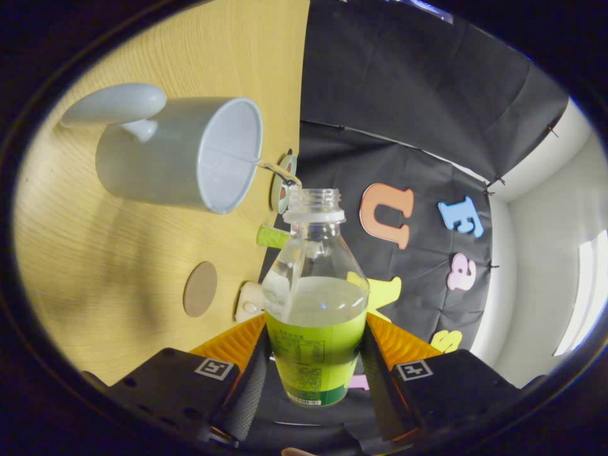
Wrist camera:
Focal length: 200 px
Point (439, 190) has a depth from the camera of 909 millimeters.
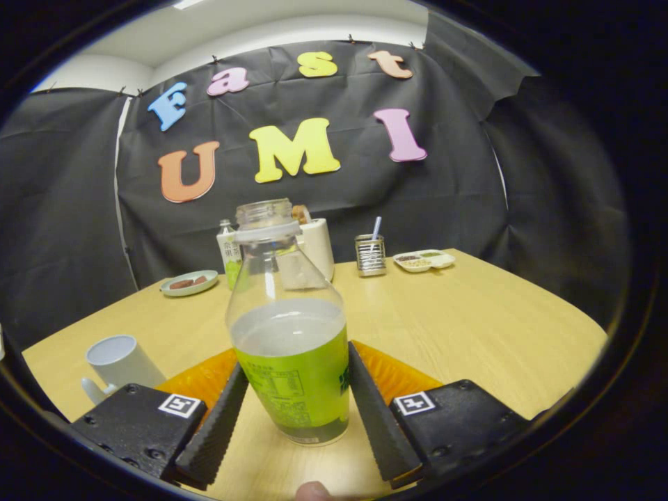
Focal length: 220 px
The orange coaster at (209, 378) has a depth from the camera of 87 millimeters.
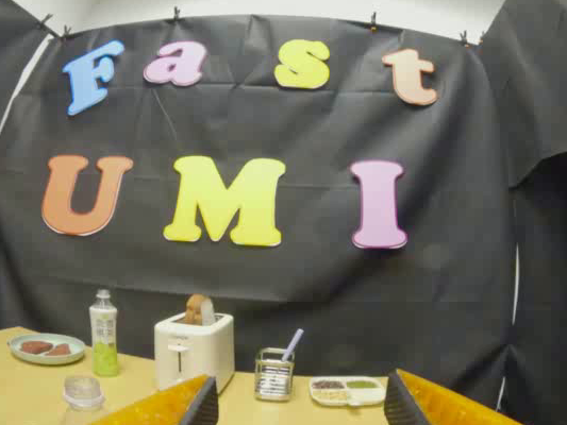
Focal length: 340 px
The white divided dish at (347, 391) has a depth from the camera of 576 millimeters.
